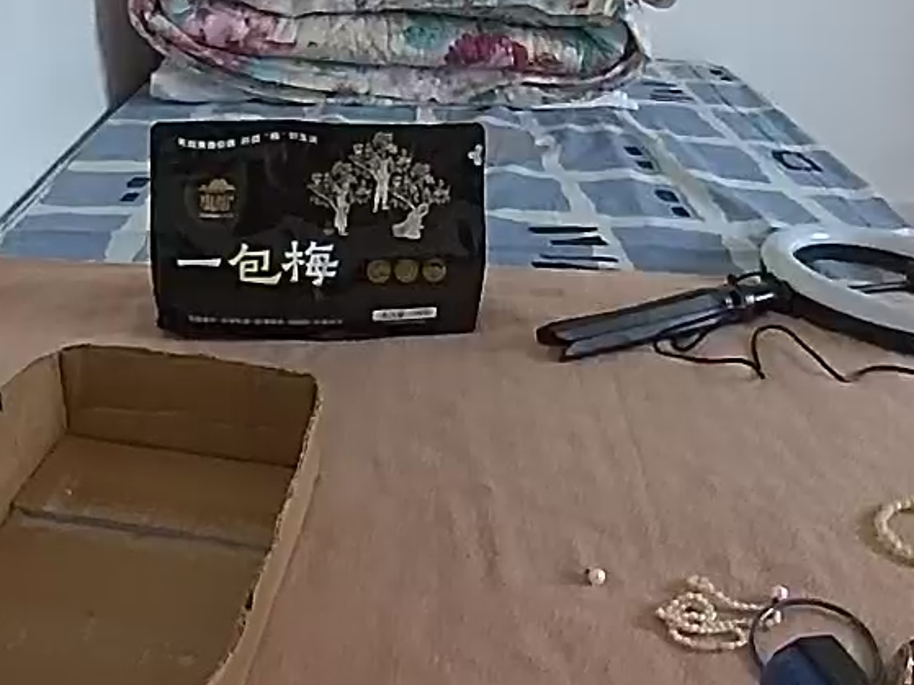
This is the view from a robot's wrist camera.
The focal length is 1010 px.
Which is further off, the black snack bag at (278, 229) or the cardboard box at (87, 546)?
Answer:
It's the black snack bag.
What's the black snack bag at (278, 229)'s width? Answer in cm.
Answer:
My estimate is 15.0 cm.
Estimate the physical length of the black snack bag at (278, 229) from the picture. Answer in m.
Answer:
Maybe 0.235 m.
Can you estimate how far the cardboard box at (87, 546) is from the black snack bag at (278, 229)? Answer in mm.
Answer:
I'd say 283 mm.
